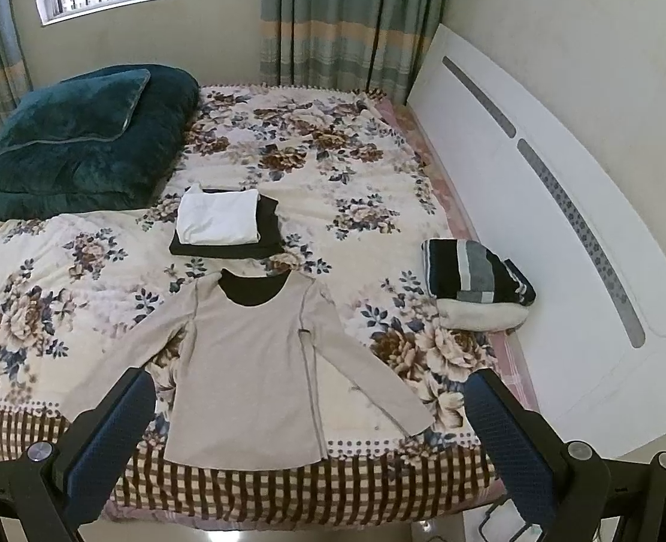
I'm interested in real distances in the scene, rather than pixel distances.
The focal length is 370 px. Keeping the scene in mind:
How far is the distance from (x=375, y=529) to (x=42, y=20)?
2.828 metres

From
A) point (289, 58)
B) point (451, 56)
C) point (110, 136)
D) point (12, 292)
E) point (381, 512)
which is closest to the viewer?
point (381, 512)

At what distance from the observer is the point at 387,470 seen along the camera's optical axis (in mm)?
655

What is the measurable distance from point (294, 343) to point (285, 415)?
0.555 feet

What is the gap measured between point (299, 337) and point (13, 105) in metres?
2.261

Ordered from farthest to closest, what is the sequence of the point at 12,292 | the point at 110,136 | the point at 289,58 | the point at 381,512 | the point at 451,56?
the point at 289,58 → the point at 451,56 → the point at 110,136 → the point at 12,292 → the point at 381,512

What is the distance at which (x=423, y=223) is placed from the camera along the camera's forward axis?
1.114m

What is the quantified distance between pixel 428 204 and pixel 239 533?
119.6cm

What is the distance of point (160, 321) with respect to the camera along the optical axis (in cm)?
79.0

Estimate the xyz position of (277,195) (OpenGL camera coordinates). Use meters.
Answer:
(-0.169, 0.231, -1.114)

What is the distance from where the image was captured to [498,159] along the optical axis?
1.056 m

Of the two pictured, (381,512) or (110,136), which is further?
(110,136)

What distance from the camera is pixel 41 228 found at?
0.935 meters

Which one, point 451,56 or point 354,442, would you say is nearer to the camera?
point 354,442

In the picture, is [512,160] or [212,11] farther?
[212,11]

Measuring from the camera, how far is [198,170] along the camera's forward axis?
45.58 inches

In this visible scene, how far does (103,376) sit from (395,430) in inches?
25.20

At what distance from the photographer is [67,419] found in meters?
0.595

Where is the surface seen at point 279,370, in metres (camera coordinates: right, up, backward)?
(-0.111, -0.212, -0.763)

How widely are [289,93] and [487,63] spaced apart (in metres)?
0.880

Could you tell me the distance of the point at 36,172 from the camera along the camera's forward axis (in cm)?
92.6

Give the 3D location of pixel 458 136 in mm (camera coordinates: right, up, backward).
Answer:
(483, 506, -1287)

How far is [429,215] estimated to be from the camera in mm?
1139
